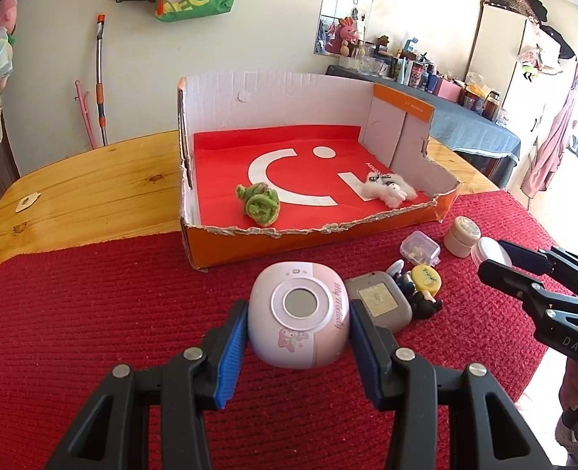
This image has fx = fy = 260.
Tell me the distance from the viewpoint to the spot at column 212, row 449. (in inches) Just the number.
3.9
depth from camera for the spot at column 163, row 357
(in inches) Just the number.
5.3
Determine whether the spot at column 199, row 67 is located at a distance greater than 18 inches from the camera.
Yes.
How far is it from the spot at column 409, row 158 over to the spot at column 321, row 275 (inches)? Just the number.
10.6
